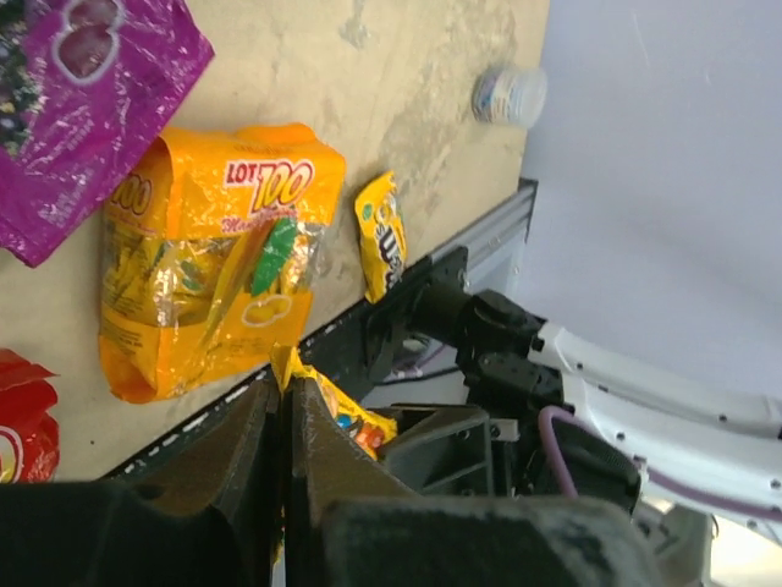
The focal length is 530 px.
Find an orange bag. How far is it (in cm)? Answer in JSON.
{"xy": [209, 263], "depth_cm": 28.5}
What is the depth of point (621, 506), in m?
0.033
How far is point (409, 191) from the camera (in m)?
0.526
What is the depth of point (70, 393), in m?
0.324
